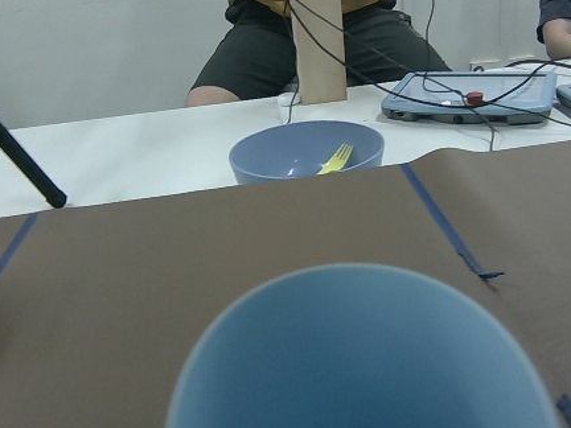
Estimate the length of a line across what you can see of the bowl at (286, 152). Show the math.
True span: about 19.5 cm
Edges: (230, 159), (382, 138)
Span in the image = sqrt((382 - 230)^2 + (159 - 138)^2) = 153 px
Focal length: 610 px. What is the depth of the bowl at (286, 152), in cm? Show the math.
Depth = focal length * true span / span in the image = 610 * 19.5 / 153 = 77.7 cm
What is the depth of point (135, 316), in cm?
46.5
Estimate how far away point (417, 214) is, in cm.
57.0
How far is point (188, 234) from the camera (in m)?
0.577
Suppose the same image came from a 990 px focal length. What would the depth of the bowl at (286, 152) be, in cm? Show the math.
Depth = focal length * true span / span in the image = 990 * 19.5 / 153 = 126.2 cm
